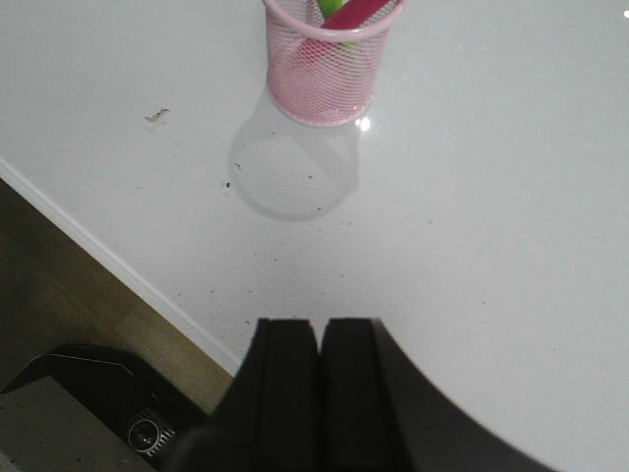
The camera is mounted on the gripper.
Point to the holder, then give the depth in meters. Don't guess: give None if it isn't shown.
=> <324, 65>, 0.293 m
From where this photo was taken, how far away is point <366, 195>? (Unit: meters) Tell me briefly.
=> About 0.341 m.
